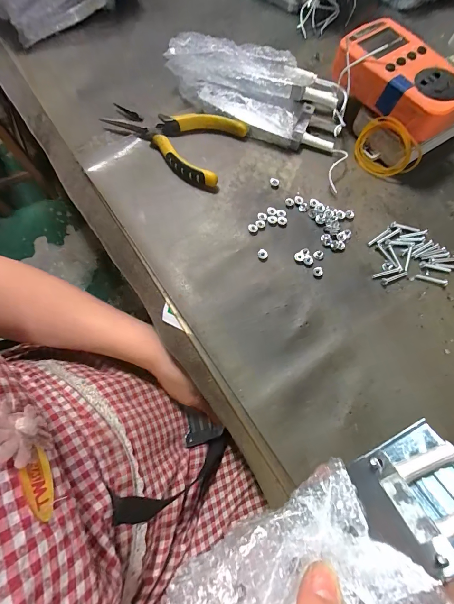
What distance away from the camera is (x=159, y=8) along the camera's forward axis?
1.402ft

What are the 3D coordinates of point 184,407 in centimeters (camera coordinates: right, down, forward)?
(-5.1, 12.5, 34.9)

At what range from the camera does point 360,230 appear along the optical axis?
0.950ft

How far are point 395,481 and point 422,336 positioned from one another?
0.462 ft

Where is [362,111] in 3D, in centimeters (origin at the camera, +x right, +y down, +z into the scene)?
(14.0, -19.8, 30.4)

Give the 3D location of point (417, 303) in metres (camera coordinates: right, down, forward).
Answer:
(0.173, 0.001, 0.266)

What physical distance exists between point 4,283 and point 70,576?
0.242 meters

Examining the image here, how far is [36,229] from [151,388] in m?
1.205

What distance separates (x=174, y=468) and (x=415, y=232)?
33.9 centimetres

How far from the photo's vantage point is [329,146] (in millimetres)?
315

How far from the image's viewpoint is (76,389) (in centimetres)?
27.7

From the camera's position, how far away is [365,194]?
0.305 m

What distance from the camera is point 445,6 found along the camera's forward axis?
1.263 feet

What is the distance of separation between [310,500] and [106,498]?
0.153 meters

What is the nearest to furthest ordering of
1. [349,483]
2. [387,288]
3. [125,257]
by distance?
[349,483]
[387,288]
[125,257]

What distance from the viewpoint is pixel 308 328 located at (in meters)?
0.261

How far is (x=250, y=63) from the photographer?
0.310m

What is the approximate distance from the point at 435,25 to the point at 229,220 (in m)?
0.399

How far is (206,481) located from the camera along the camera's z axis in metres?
0.316

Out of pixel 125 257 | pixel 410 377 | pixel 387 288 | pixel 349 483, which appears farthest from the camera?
pixel 125 257

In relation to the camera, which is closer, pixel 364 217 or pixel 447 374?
pixel 447 374

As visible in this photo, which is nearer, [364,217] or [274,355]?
[274,355]

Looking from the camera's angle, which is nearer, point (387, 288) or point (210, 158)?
point (387, 288)
